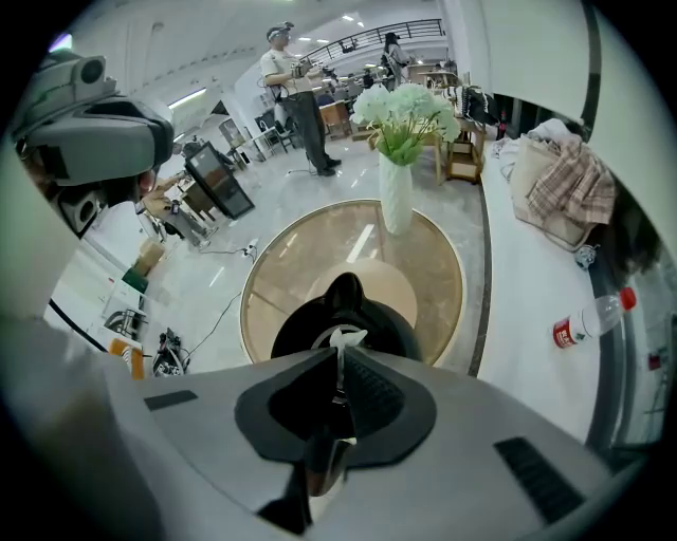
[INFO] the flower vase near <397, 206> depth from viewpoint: 32.3 cm.
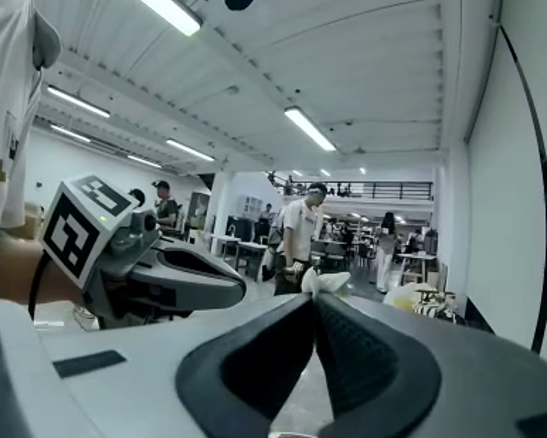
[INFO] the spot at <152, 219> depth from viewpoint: 22.8 cm.
